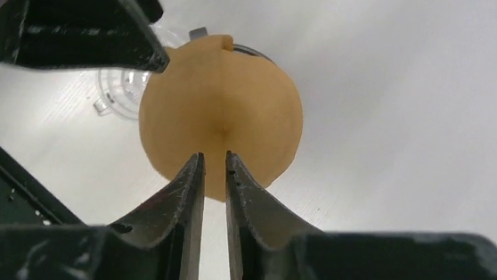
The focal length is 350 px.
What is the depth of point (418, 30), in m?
0.44
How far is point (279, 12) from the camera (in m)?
0.45
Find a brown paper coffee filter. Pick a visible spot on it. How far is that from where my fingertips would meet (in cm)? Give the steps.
Where the fingertips would meet: pixel (214, 161), depth: about 14.9 cm
Brown paper coffee filter: pixel (220, 101), depth: about 22.3 cm
Forward = object depth - fingertip depth = 22.3 - 14.9 = 7.4 cm
Right of the fingertips: about 0.2 cm
Down from the fingertips: about -2.8 cm
Straight-line distance = sqrt(forward^2 + right^2 + down^2) = sqrt(7.4^2 + 0.2^2 + (-2.8)^2) = 7.9 cm
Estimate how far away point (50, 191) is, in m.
0.46
